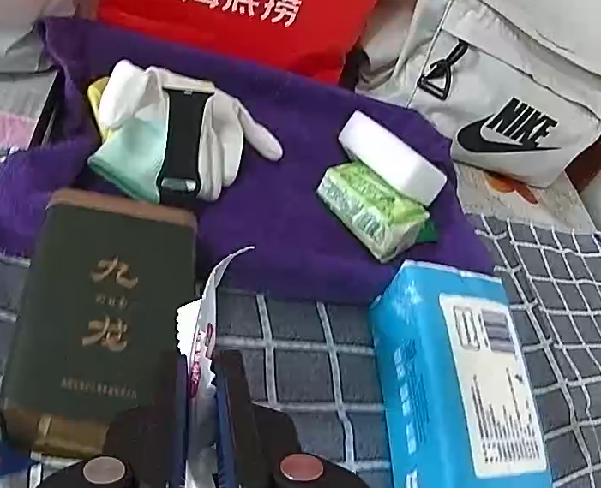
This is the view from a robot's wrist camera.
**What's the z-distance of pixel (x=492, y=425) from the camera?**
10.6 in.

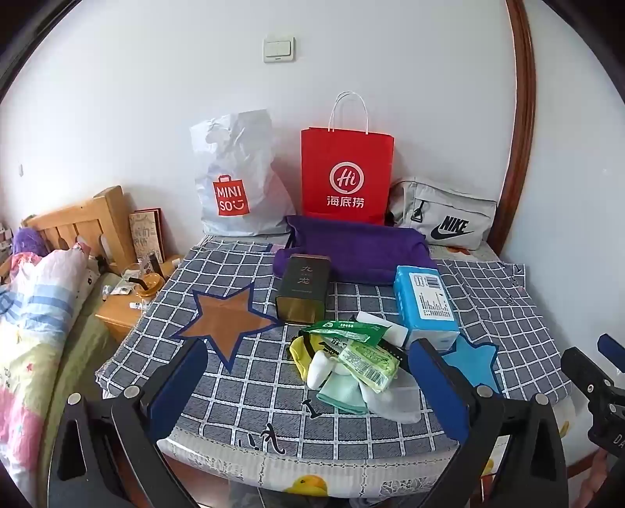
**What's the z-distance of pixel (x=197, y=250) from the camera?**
22.1 in.

